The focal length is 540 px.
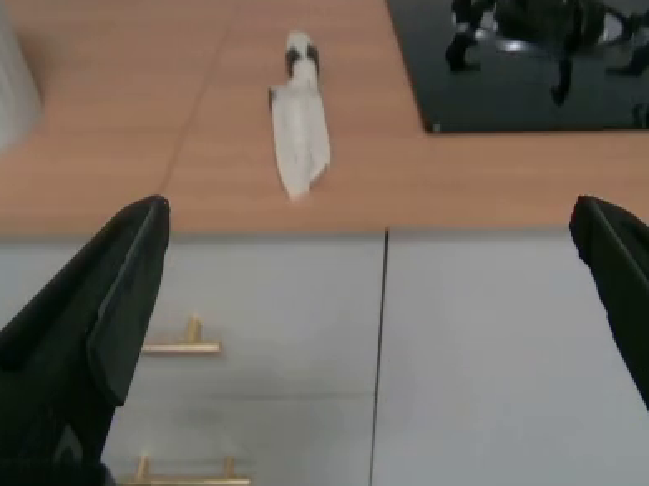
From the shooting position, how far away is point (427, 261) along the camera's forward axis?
40.4cm

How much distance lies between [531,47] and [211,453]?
54.2cm

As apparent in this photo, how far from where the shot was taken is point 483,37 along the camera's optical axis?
1.681 feet

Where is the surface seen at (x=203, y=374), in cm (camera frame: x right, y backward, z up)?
(-11.1, -50.3, -12.0)

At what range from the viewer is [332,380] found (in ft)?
1.720

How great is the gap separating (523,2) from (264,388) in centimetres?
46.3

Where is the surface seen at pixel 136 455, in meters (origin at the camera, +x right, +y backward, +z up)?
(-0.209, -0.614, -0.237)

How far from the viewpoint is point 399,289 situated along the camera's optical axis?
42.7 cm

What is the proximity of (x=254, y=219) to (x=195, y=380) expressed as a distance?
0.712 feet

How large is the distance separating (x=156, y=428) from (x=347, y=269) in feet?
1.009

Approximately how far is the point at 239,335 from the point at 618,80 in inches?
15.53

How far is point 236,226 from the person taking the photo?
0.364 metres

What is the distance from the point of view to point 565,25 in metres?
0.507

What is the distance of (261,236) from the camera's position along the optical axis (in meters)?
0.378

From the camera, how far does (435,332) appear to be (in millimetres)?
474

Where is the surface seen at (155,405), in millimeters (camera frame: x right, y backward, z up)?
(-166, -541, -160)

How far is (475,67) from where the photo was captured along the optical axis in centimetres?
47.8

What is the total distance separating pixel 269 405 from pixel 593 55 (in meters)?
0.457
